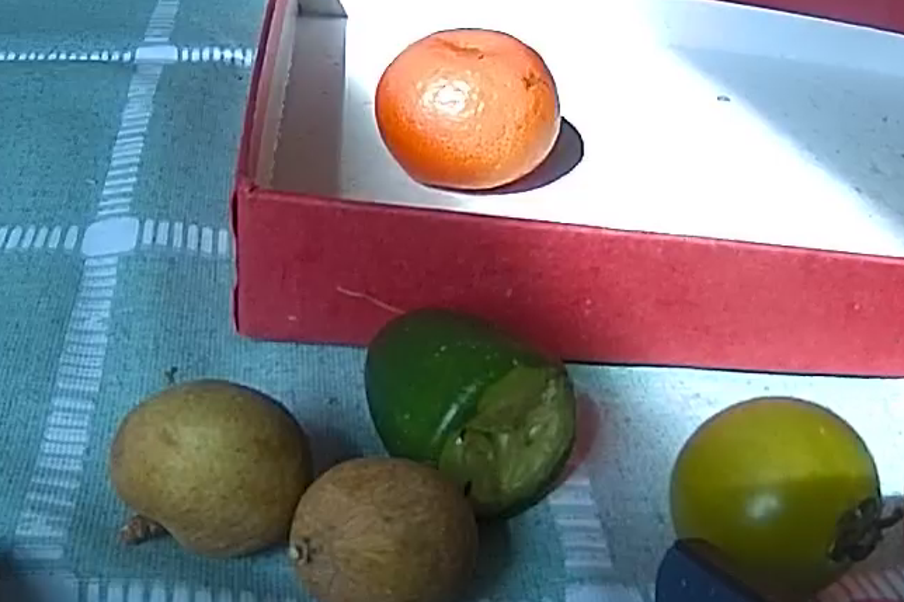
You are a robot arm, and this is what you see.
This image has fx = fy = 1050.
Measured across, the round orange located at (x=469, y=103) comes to 0.04m.
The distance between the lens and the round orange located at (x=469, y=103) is 0.24m.
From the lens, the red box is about 0.18m away.
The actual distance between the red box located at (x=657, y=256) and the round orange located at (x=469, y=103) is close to 0.07m.
